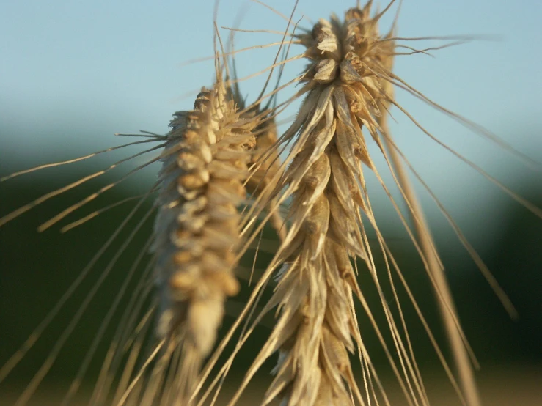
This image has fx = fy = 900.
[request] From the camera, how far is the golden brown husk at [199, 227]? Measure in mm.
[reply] Approximately 171 mm.
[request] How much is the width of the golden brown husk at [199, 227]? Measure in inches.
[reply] It's about 0.6 in across.
